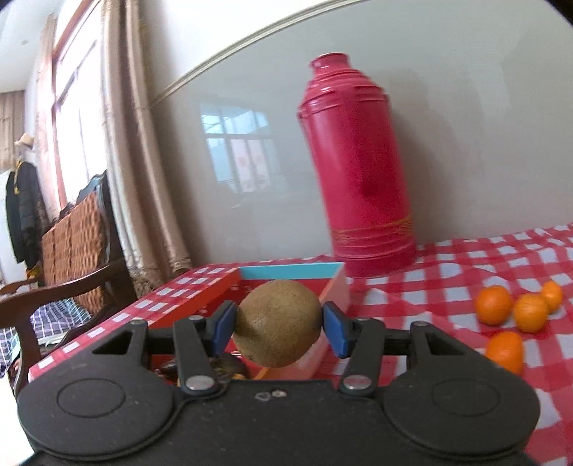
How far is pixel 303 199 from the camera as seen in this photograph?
22.54 inches

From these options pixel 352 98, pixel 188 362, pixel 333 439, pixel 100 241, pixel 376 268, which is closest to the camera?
pixel 333 439

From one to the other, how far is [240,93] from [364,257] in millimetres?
479

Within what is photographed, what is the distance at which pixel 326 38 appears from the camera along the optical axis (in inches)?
17.15

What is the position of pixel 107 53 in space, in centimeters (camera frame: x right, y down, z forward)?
(-54.9, -60.6, 55.2)

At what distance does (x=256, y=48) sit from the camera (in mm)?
512

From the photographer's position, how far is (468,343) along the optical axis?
7.25 inches

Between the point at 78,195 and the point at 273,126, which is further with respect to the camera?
the point at 78,195

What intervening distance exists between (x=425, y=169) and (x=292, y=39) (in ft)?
1.321

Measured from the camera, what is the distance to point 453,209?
42.8cm

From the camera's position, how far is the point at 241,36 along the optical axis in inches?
20.59

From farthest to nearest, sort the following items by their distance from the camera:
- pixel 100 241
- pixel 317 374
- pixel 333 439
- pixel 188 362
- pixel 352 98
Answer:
pixel 100 241
pixel 352 98
pixel 317 374
pixel 188 362
pixel 333 439

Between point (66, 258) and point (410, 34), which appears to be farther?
point (66, 258)

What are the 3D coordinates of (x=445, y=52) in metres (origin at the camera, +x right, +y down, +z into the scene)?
(0.317, -0.365, 0.335)

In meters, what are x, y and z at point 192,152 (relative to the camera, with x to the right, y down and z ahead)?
(-0.244, -0.253, 0.686)

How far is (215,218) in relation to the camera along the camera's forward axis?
2.323 ft

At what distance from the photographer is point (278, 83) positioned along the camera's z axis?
0.519 m

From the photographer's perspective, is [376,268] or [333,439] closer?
[333,439]

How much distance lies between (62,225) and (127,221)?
882 millimetres

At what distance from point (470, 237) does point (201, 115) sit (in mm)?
702

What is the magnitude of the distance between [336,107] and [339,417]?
37.1 cm

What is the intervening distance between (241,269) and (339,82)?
12.33 inches

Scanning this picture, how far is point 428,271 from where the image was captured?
346 millimetres
